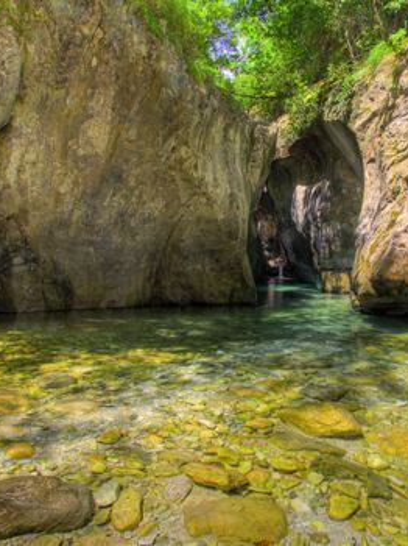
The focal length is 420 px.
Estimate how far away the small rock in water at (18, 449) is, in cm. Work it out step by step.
Edge pixels: (5, 453), (35, 448)
True span ≈ 17.4 cm
Apparent span = √((35 − 5)² + (453 − 448)²) = 30 px
Distance from the camera = focal length × true span / apparent span = 420 × 17.4 / 30 = 243.6 cm
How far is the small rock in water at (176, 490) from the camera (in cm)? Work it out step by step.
Edge pixels: (163, 487), (193, 487)
True span ≈ 15.0 cm
Apparent span = 193 − 163 = 30 px
Distance from the camera = focal length × true span / apparent span = 420 × 15.0 / 30 = 210.0 cm
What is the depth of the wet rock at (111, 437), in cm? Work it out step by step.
Edge pixels: (96, 440), (125, 433)
True span ≈ 19.3 cm
Apparent span = √((125 − 96)² + (440 − 433)²) = 30 px
Distance from the camera = focal length × true span / apparent span = 420 × 19.3 / 30 = 270.2 cm
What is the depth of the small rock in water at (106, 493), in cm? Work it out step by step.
Edge pixels: (107, 480), (107, 507)
True span ≈ 13.2 cm
Apparent span = 507 − 480 = 27 px
Distance from the camera = focal length × true span / apparent span = 420 × 13.2 / 27 = 205.3 cm
